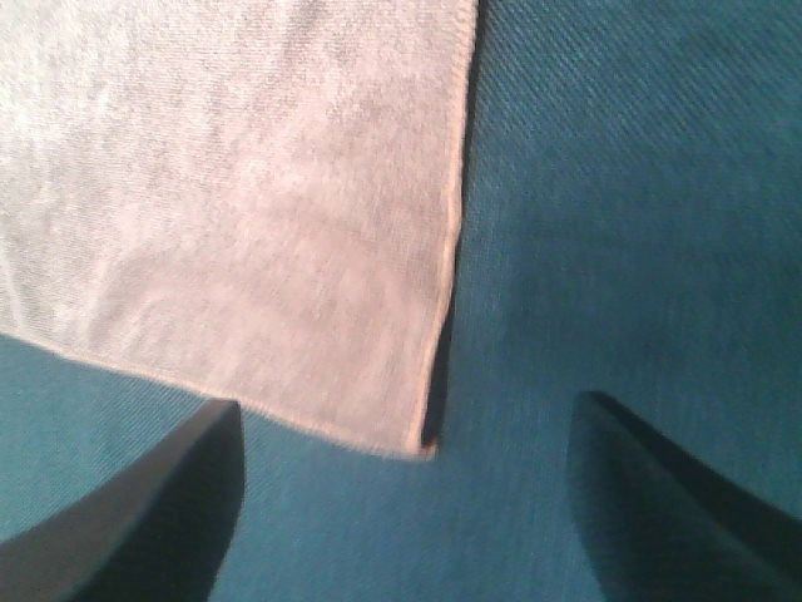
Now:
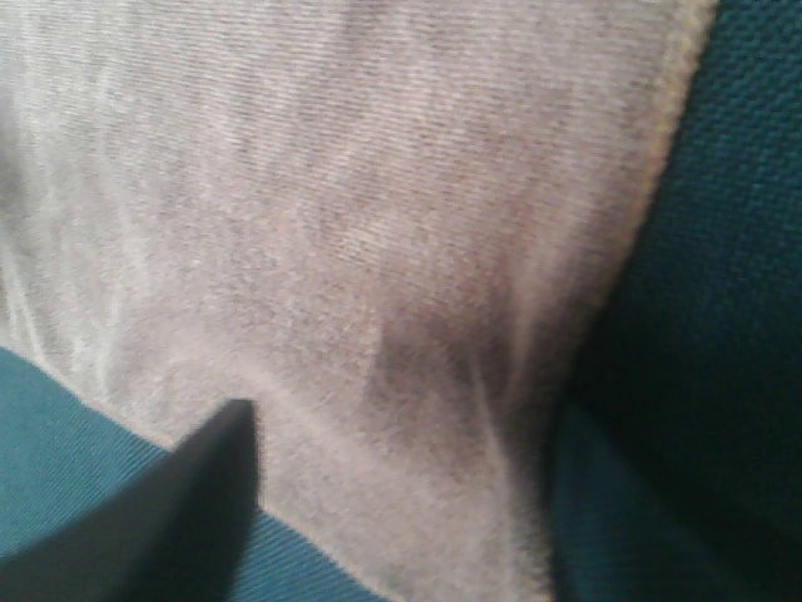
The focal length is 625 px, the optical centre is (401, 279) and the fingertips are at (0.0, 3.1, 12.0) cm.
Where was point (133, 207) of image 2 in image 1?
[125, 183]
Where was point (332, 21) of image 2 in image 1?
[276, 48]
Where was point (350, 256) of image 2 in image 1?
[286, 192]
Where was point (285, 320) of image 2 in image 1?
[243, 243]
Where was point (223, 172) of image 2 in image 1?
[198, 151]
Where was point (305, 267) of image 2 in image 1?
[256, 207]
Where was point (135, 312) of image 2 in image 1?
[121, 264]
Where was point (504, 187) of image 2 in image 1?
[384, 135]
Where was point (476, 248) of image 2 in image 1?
[371, 174]
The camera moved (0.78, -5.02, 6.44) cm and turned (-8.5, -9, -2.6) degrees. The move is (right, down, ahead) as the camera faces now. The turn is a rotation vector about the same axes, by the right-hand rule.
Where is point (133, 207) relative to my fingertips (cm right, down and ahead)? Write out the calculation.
Match in image 1: (125, 183)
Lens distortion: small
Corrected for the turn = (125, 183) rotated by (8.5, 9, 2.6) degrees = (235, 83)
Disparity in y = 83 - 207 = -124 px
Pixels from centre = 83 - 279 = -196 px
Depth = (focal length * move down - pixels from centre * move ahead) / disparity = (625 * (-5.02) - (-196) * 6.44) / (-124) = (-3137.5 - (-1262.24)) / (-124) = -1875.26 / (-124) = 15.1 cm
Right of the camera = (x - centre x) * depth / focal length = (133 - 401) * 15.1 / 625 = -6.5 cm
Down from the camera = (y - centre y) * depth / focal length = (207 - 279) * 15.1 / 625 = -1.7 cm
Offset = (right, down, depth) - fingertips = (-6.5, -1.7, 15.1) - (0.0, 3.1, 12.0) = (-6.5, -4.8, 3.1) cm
Would the fingertips close on that exact spot? no
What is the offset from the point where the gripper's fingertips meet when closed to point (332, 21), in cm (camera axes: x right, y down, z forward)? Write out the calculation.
Match in image 1: (276, 48)
Lens distortion: small
Corrected for the turn = (276, 48) rotated by (8.5, 9, 2.6) degrees = (384, -63)
Disparity in y = -63 - 21 = -84 px
Pixels from centre = -63 - 279 = -342 px
Depth = (focal length * move down - pixels from centre * move ahead) / disparity = (625 * (-5.02) - (-342) * 6.44) / (-84) = (-3137.5 - (-2202.48)) / (-84) = -935.02 / (-84) = 11.1 cm
Right of the camera = (x - centre x) * depth / focal length = (332 - 401) * 11.1 / 625 = -1.2 cm
Down from the camera = (y - centre y) * depth / focal length = (21 - 279) * 11.1 / 625 = -4.6 cm
Offset = (right, down, depth) - fingertips = (-1.2, -4.6, 11.1) - (0.0, 3.1, 12.0) = (-1.2, -7.7, -0.9) cm
Would the fingertips close on that exact spot? no
